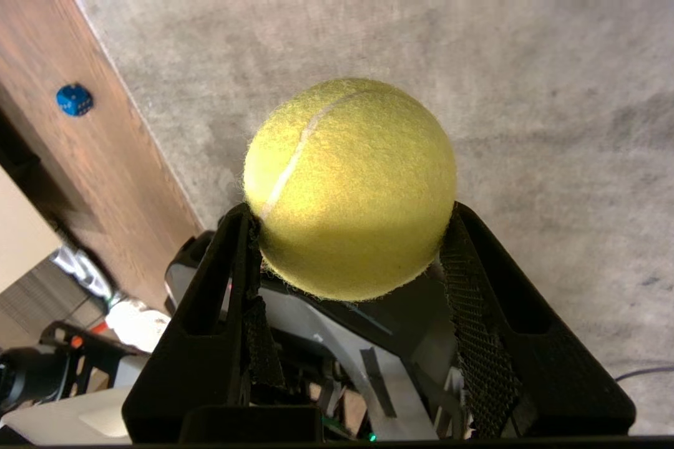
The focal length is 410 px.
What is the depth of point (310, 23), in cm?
52.4
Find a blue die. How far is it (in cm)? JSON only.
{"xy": [74, 98], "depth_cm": 83.1}
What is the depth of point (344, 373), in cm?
56.7
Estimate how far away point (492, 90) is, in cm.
47.4
